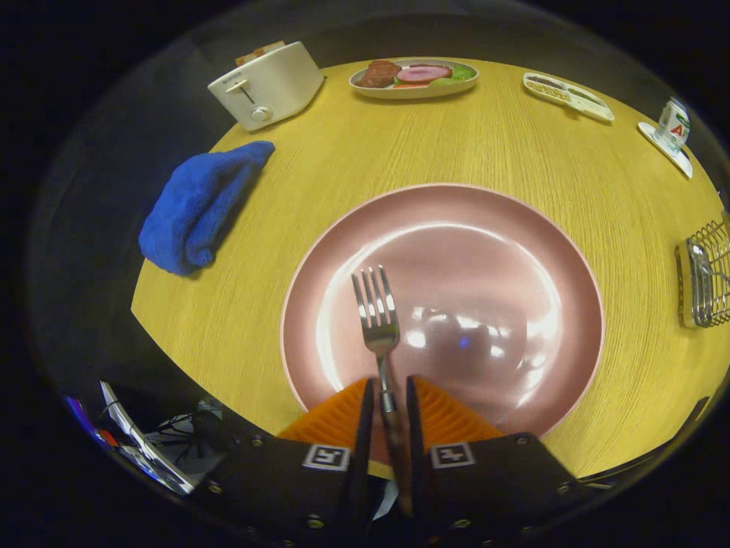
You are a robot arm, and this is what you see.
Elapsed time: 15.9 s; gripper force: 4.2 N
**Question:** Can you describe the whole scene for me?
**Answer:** A gripper holds a utensil over a large round dish on a table with a wood-grain top. Around the edge of the table are a toaster, a bunched-up cloth, an oval dish of food, a divided tray, a can and a wire rack. The area beyond the table is dark.

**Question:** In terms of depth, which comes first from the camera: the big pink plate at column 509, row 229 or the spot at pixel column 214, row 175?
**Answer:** That's the big pink plate at column 509, row 229.

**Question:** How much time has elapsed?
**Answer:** 15.9 seconds

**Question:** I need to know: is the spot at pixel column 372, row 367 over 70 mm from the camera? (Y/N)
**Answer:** Y.

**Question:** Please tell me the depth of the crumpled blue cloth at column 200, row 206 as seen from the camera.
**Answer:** Roughly 201 mm.

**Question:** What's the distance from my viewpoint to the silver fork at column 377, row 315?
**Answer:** Maybe 157 mm.

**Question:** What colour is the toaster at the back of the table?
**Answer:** The toaster is white.

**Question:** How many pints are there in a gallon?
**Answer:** There are 8 pints in a gallon.

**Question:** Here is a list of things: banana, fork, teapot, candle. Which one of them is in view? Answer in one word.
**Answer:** Fork

